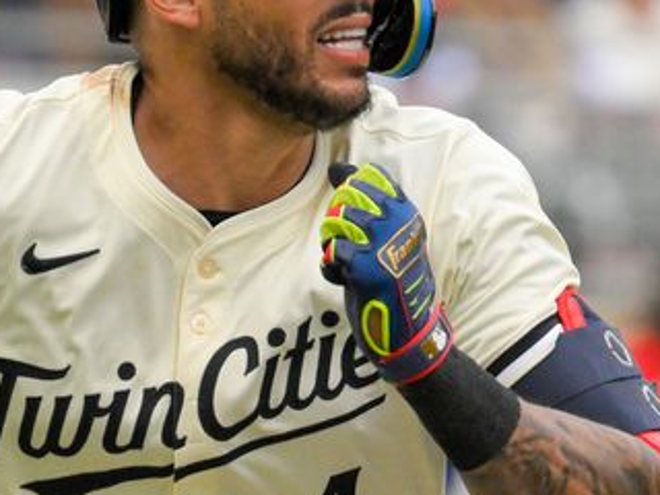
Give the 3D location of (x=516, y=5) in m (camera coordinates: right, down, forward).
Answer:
(0.67, -0.88, 23.47)

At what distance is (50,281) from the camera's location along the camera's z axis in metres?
9.23

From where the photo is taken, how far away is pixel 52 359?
9.23m

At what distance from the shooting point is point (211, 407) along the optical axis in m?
9.15

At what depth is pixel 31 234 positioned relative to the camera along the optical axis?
9227 millimetres

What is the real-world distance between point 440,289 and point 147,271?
432mm

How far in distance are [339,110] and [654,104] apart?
13.6 metres

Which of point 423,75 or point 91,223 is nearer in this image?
point 91,223

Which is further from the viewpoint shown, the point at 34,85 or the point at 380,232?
the point at 34,85

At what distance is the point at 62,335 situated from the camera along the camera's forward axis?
924 cm

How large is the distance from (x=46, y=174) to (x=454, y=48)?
506 inches

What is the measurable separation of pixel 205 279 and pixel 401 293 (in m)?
1.03

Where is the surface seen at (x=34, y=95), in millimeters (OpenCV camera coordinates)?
(-433, -222, 9494)

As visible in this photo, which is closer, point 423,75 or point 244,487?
point 244,487

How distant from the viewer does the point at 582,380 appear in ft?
29.5

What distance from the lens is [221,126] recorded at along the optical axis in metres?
9.41

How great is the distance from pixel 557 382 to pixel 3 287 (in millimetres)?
836

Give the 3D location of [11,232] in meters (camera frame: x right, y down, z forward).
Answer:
(-0.45, -0.02, 9.21)

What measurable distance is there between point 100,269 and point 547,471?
0.93 m

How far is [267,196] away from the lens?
9.47 meters

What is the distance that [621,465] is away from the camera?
8.78 m
